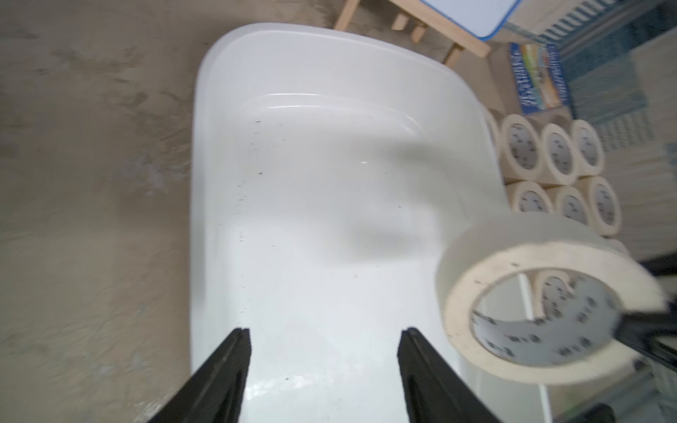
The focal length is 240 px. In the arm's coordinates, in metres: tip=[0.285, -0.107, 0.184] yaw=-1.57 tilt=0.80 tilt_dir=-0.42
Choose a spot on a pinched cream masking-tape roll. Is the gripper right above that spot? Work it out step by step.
Pinched cream masking-tape roll: pixel (565, 348)
Going straight down, the gripper lands at: (268, 297)
Gap right in the picture ≈ 0.170 m
Gap up in the picture ≈ -0.023 m
Picture right, in the arm's axes = (cos(yaw), sin(yaw)) = (cos(-1.57), sin(-1.57)) = (0.001, -1.000)
Picture up, in the arm's axes = (-sin(yaw), cos(yaw)) = (1.000, 0.001)
Move = gap right × picture right + gap up × picture up = 0.170 × (0.001, -1.000) + (-0.023) × (1.000, 0.001) = (-0.023, -0.170) m
Goal = tip + move = (0.285, -0.107) + (-0.023, -0.170) = (0.262, -0.277) m
Distance to move = √((-0.023)² + (-0.170)²) = 0.172 m
Lined up (within 0.02 m)? 0.172 ≥ 0.02, so no
